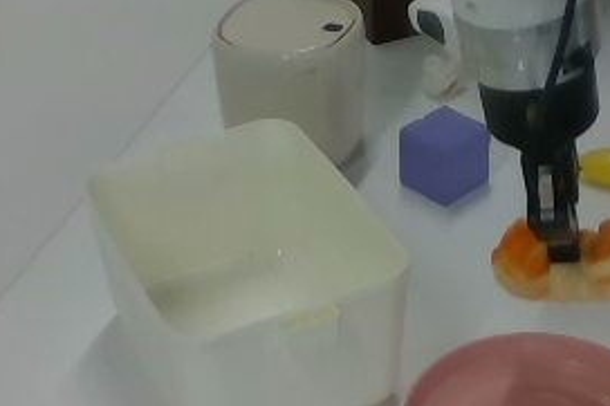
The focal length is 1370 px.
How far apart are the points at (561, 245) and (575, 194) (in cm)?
5.1
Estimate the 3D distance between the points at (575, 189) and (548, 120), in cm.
7.8
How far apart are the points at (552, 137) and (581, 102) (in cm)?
2.9
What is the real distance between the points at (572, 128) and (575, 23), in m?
0.081
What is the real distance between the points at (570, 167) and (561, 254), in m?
0.086
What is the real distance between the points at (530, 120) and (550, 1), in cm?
9.1
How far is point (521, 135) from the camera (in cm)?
87.3
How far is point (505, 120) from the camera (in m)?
0.871
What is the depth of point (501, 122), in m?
0.876
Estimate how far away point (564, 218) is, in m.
0.882
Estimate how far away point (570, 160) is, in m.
0.903
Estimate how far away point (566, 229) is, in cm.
89.7
